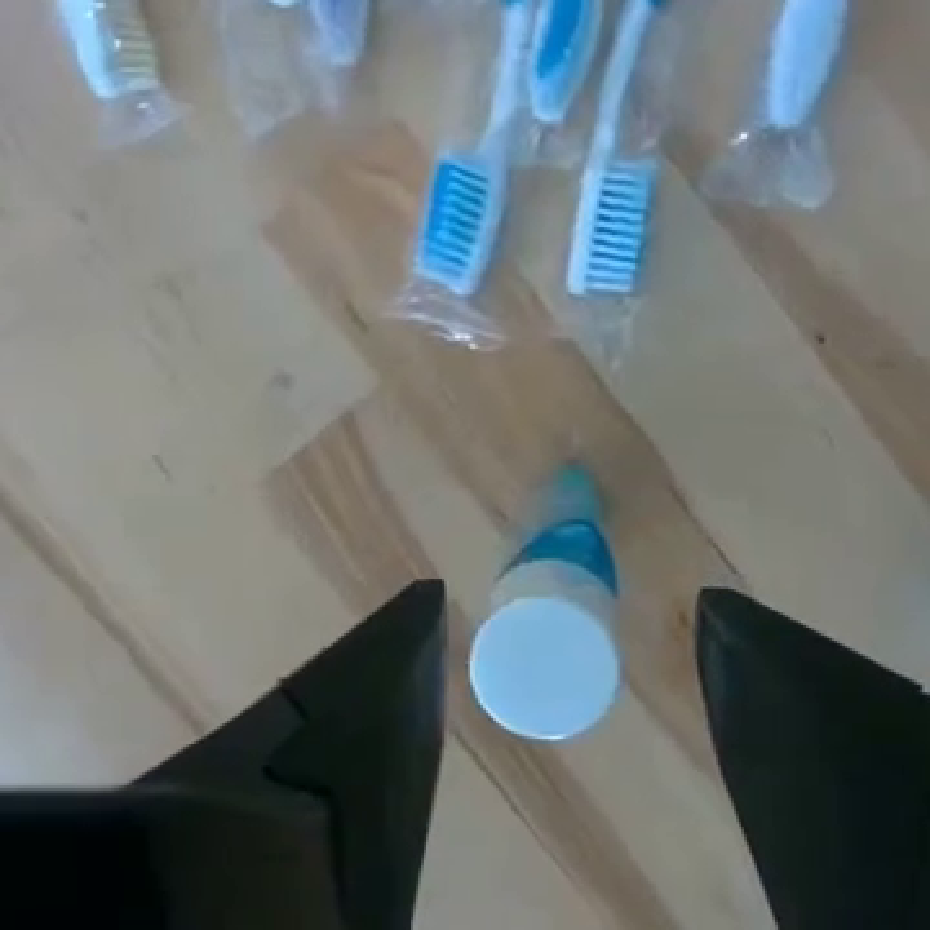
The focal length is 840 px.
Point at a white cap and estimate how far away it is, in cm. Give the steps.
Location: (546, 672)
Edges: (471, 651), (616, 651)
Size in the image = 616 − 471 = 145 px
Physical size ≈ 2.2 cm
Distance from the camera = focal length × physical size / size in the image = 840 × 2.2 / 145 = 12.7 cm
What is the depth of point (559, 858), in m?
0.232
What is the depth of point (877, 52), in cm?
19.9
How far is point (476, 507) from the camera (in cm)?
21.7
